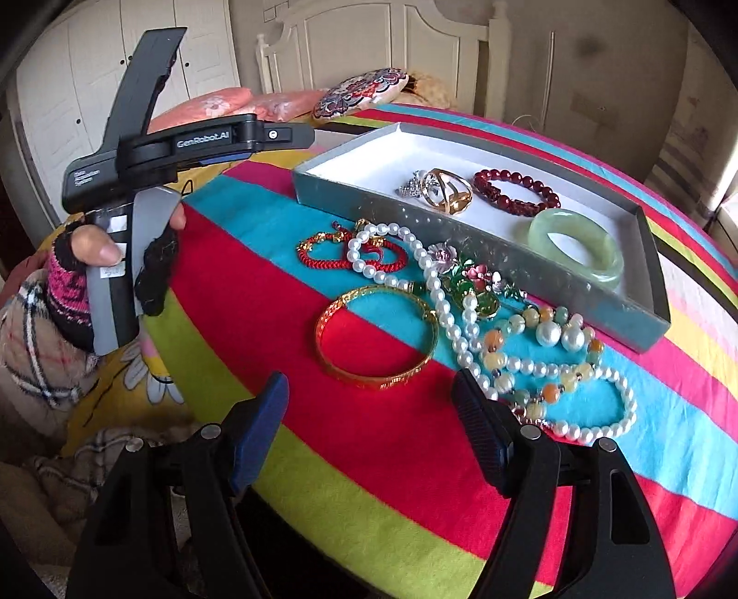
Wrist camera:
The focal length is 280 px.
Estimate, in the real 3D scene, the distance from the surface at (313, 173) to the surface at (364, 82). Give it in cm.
86.1
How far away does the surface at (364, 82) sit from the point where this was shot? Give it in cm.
77.4
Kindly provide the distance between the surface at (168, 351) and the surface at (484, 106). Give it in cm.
123.9
